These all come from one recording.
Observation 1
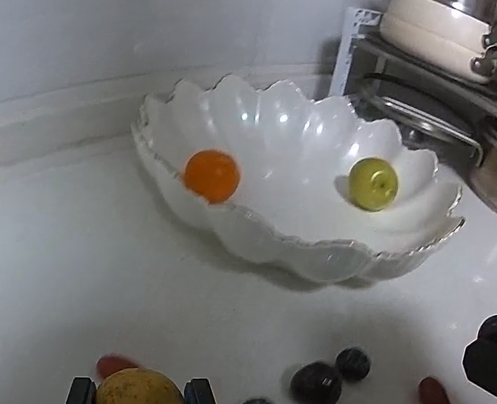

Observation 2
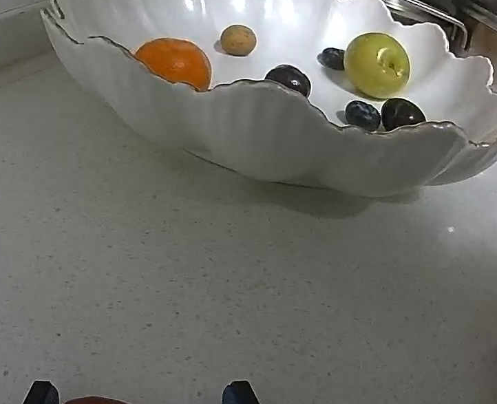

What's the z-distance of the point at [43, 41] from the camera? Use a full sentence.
The image puts the point at [43, 41] at a depth of 30.1 centimeters.

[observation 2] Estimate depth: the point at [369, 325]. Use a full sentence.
The range from the camera to the point at [369, 325] is 15.4 centimeters.

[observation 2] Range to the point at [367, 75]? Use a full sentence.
The image puts the point at [367, 75] at a depth of 27.9 centimeters.

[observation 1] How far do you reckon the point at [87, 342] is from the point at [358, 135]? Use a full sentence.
The distance separating the point at [87, 342] and the point at [358, 135] is roughly 34.8 centimeters.

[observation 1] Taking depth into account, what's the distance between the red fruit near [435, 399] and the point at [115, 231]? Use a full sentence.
Taking depth into account, the red fruit near [435, 399] and the point at [115, 231] are 25.5 centimeters apart.

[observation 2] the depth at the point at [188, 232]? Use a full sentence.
Seen from the camera, the point at [188, 232] lies at a depth of 17.3 centimeters.

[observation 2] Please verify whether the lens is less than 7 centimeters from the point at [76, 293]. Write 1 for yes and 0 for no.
0

